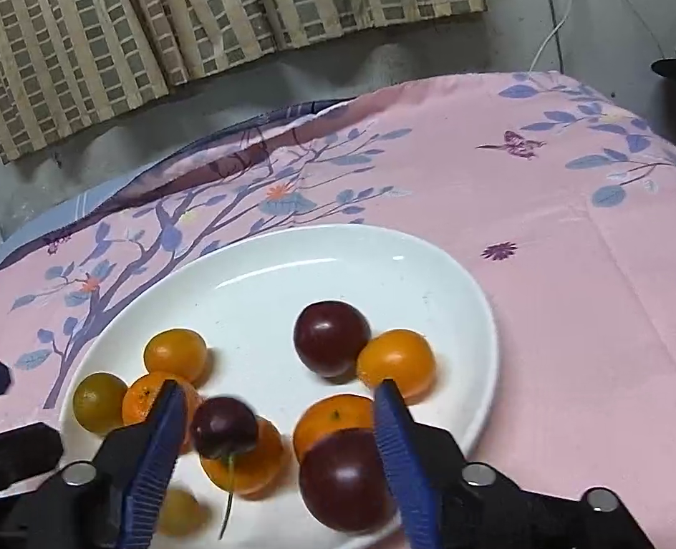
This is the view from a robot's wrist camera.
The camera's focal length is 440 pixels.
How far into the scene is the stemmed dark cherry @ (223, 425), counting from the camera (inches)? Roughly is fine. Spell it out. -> six inches
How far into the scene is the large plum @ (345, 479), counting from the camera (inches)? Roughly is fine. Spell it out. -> five inches
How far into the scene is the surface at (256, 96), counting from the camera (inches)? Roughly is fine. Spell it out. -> forty-two inches
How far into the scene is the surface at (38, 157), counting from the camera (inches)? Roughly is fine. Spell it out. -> forty-five inches
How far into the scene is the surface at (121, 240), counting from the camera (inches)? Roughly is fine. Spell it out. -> nineteen inches
